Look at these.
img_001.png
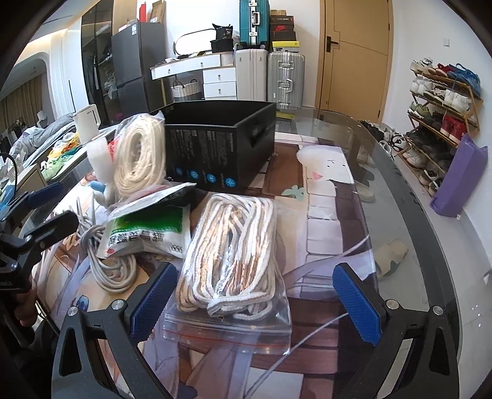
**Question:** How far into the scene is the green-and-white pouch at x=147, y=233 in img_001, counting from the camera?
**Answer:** 12.6 cm

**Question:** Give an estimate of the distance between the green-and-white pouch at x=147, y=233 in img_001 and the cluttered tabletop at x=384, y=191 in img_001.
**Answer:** 27.6 cm

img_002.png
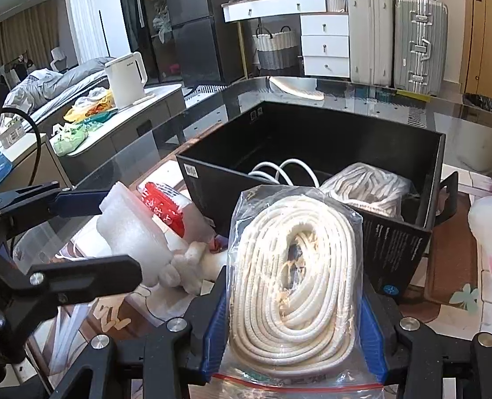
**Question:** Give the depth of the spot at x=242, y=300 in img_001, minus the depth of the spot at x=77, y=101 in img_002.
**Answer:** -101.2 cm

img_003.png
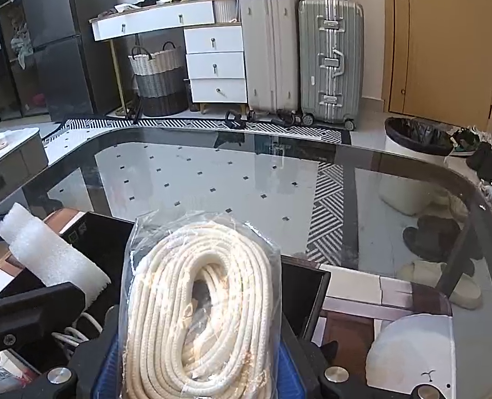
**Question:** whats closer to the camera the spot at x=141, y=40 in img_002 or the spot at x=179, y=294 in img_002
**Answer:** the spot at x=179, y=294 in img_002

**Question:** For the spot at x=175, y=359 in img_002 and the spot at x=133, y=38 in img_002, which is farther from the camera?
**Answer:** the spot at x=133, y=38 in img_002

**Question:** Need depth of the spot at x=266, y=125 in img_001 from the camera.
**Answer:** 20.1 cm

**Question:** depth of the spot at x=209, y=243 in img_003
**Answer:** 11.8 cm

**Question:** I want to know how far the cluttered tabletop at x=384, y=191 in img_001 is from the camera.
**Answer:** 21.3 cm

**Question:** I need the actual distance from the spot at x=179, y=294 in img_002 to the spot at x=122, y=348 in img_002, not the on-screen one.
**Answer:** 12.2 cm

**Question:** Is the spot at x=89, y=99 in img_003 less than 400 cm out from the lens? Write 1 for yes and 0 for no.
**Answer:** 1

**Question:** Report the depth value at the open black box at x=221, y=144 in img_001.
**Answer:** 15.0 cm

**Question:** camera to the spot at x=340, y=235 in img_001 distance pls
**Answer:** 15.5 cm

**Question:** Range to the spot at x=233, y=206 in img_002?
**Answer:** 18.9 cm

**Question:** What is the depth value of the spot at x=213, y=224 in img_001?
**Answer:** 13.1 cm

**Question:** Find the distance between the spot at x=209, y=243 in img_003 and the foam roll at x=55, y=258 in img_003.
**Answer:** 7.2 cm

